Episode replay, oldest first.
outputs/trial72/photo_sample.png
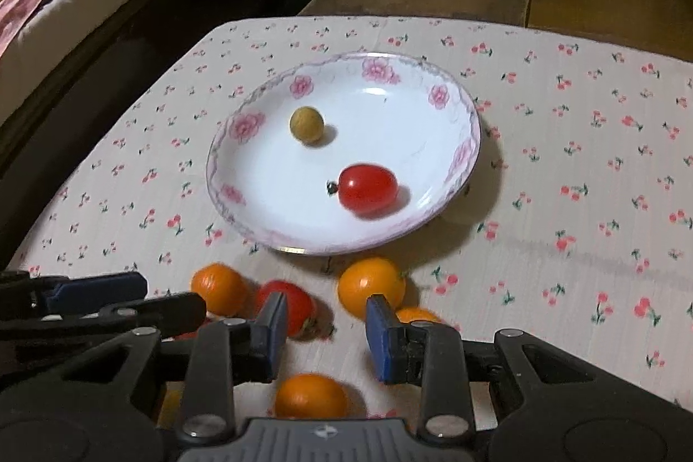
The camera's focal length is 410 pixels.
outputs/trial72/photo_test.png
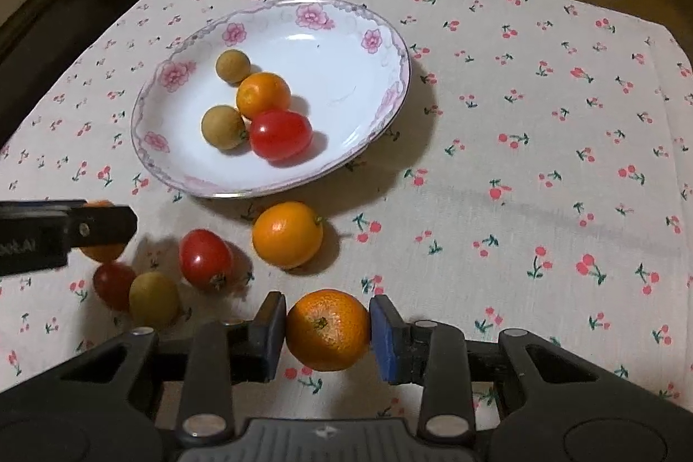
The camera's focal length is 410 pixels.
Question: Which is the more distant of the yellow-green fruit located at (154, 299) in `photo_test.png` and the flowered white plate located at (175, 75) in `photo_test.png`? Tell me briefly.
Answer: The flowered white plate is more distant.

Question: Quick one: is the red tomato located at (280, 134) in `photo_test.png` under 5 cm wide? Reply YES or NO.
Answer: YES

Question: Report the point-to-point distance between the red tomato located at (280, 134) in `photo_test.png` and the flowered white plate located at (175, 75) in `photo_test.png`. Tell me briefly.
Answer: Estimated: 12.2 cm.

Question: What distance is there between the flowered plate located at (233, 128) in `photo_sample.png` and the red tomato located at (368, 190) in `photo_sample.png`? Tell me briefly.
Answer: Somewhere around 12.7 cm.

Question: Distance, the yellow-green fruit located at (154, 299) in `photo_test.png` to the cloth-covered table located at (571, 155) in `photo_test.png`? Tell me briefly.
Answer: 25.3 cm

